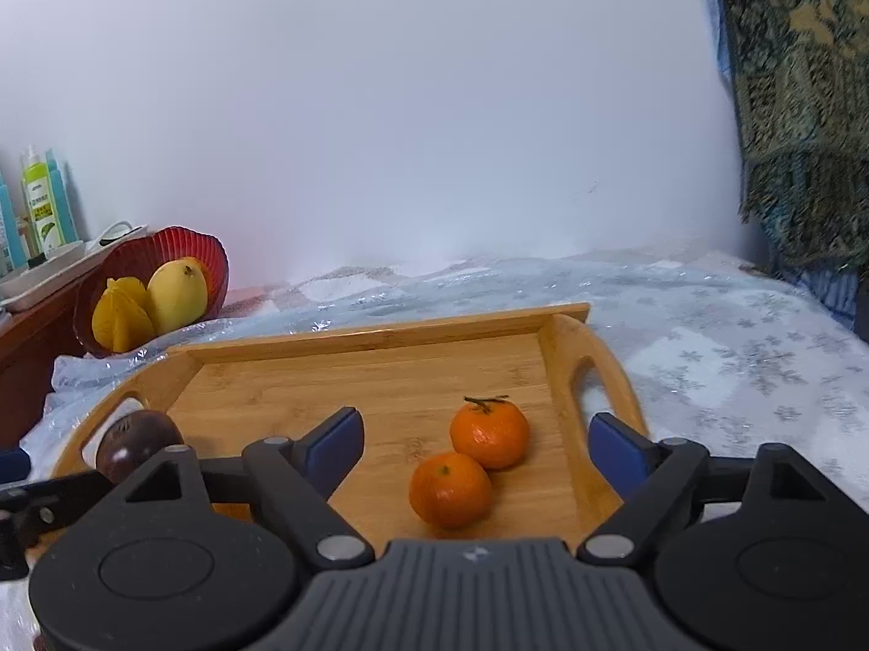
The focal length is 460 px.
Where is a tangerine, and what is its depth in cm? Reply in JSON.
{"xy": [491, 430], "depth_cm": 22.2}
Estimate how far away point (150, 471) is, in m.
0.070
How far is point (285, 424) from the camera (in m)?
0.282
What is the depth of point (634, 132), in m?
0.580
